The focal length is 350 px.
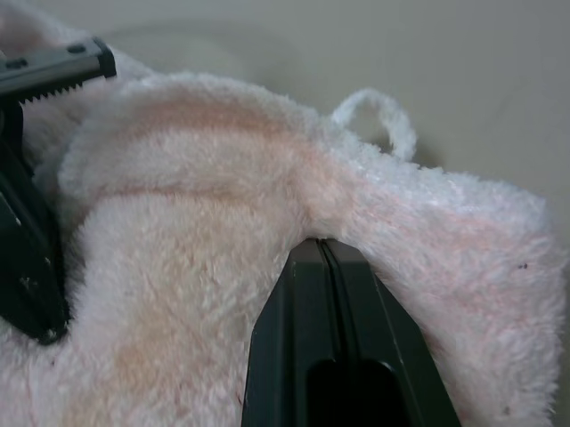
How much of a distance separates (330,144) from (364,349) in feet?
0.18

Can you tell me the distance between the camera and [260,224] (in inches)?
3.58

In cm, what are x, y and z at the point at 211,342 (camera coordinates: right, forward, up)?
(-1.5, 7.6, -2.8)

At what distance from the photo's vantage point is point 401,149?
4.12 inches

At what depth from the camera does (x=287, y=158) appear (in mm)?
96

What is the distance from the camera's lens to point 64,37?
12.7 cm

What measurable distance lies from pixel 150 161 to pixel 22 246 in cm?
3.6

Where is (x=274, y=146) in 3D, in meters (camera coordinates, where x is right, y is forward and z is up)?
(-0.002, 0.097, 0.019)

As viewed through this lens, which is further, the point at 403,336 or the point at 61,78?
the point at 61,78

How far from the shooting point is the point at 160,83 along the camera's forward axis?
9.4 cm

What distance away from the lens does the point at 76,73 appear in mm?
94

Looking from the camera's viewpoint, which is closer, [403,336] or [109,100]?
[403,336]

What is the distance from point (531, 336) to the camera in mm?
68

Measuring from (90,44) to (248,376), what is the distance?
0.10 m

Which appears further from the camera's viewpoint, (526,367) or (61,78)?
(61,78)

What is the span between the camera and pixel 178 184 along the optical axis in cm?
9.2

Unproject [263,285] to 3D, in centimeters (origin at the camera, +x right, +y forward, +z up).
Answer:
(-0.4, 8.3, -1.7)

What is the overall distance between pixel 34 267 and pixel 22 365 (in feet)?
0.08

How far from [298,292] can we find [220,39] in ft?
0.53

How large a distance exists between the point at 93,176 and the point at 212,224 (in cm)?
3.6

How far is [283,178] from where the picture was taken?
9.5 cm
